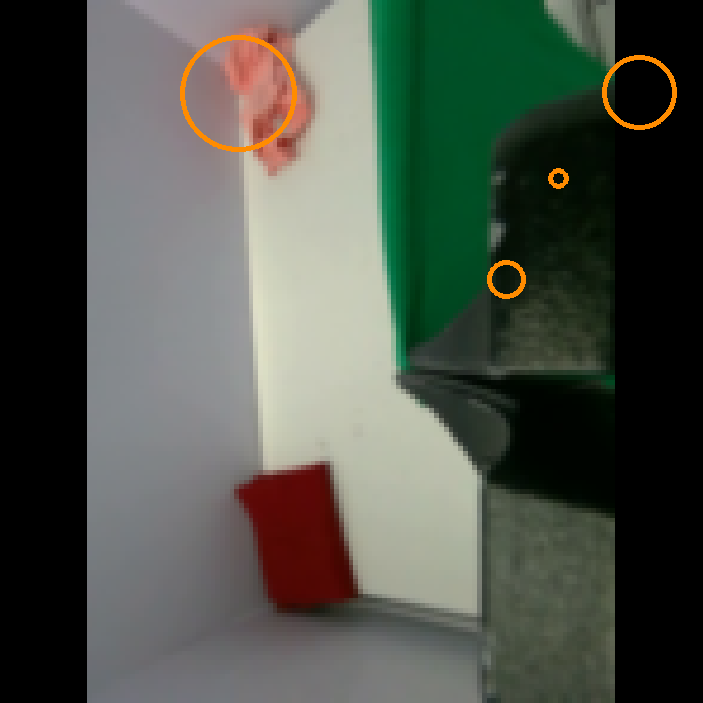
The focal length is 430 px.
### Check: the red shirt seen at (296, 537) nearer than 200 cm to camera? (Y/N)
Y

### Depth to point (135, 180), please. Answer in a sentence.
The z-distance from the camera to point (135, 180) is 78.9 cm.

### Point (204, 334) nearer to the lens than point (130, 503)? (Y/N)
N

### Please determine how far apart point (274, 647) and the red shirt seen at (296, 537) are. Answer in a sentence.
The actual distance between point (274, 647) and the red shirt seen at (296, 537) is close to 16.6 cm.

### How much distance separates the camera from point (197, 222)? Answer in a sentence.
Seen from the camera, point (197, 222) lies at a depth of 87.7 cm.

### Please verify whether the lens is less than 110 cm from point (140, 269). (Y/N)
Y

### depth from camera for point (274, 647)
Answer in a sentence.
Point (274, 647) lies at roughly 65.9 cm from the camera.

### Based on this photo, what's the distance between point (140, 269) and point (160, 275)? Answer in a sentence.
The vector from point (140, 269) to point (160, 275) has a length of 3.7 cm.

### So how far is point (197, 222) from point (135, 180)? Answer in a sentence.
The estimated distance from point (135, 180) to point (197, 222) is 13.2 cm.

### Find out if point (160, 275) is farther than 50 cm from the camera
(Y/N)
Y

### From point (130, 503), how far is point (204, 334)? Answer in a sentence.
Measured in 3D, the distance from point (130, 503) to point (204, 334) is 32.6 cm.

